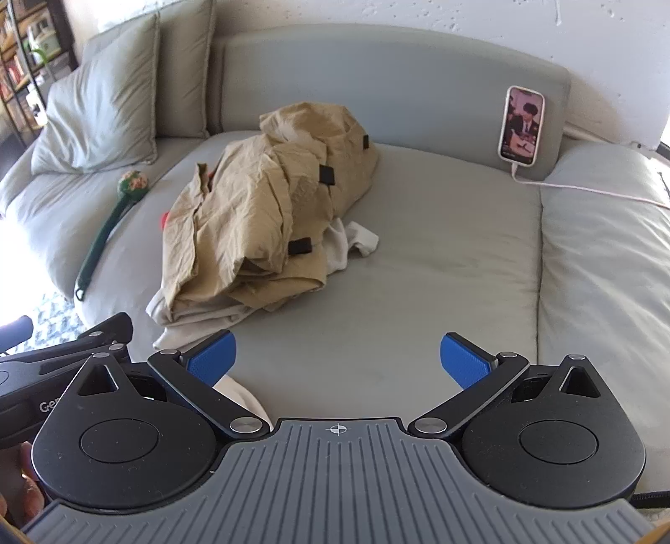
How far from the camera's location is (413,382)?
0.336 metres

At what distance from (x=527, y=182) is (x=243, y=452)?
704 millimetres

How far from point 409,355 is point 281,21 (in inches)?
33.40

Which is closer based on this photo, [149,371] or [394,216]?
[149,371]

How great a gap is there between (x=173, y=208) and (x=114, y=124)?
23.03 inches

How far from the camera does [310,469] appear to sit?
49 millimetres

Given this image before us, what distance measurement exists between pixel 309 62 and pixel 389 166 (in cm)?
33.6

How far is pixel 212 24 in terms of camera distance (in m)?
0.615

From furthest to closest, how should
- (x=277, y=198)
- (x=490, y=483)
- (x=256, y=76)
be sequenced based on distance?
(x=256, y=76), (x=277, y=198), (x=490, y=483)

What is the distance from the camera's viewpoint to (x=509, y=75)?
19.25 inches

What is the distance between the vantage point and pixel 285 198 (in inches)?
13.33

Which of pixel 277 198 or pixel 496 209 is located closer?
pixel 277 198

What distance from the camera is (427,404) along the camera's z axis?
319 mm

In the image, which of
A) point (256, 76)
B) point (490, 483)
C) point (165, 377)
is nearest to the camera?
point (490, 483)

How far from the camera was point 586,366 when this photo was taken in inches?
2.89

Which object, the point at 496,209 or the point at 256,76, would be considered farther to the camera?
the point at 256,76

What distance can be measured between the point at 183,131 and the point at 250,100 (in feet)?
0.713

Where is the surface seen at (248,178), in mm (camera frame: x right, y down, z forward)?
(-107, -105, 333)

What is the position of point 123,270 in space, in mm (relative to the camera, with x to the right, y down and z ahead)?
(-403, 1, 472)

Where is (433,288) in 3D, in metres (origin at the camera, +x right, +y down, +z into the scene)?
(0.127, 0.025, 0.423)

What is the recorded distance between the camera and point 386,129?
2.159 feet

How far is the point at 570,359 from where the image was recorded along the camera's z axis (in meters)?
0.079

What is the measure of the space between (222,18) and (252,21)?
0.347ft
